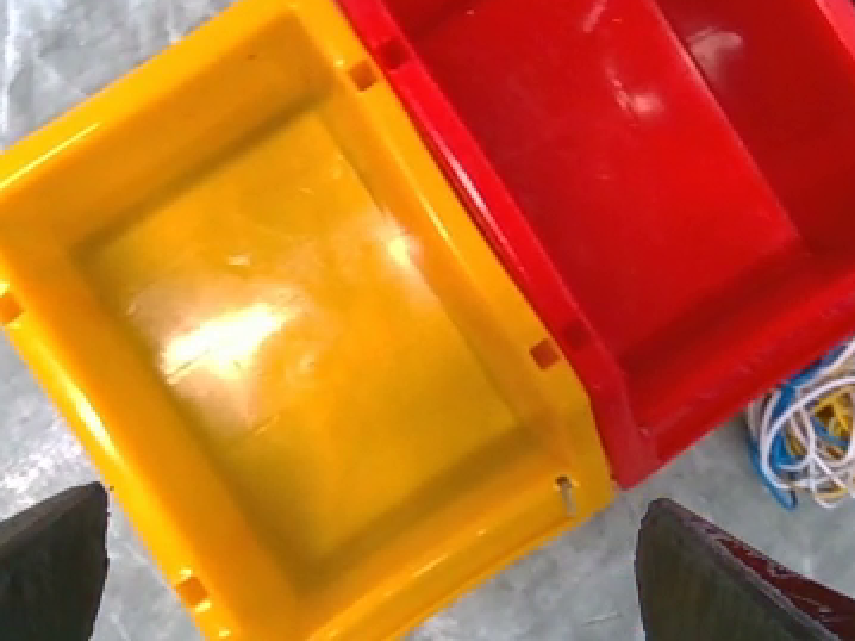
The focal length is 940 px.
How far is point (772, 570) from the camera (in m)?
0.110
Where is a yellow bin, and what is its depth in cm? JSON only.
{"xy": [232, 260], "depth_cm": 31.9}
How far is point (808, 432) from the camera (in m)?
0.309
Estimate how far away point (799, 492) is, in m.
0.336
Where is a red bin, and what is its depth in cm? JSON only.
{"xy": [629, 53], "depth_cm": 32.5}
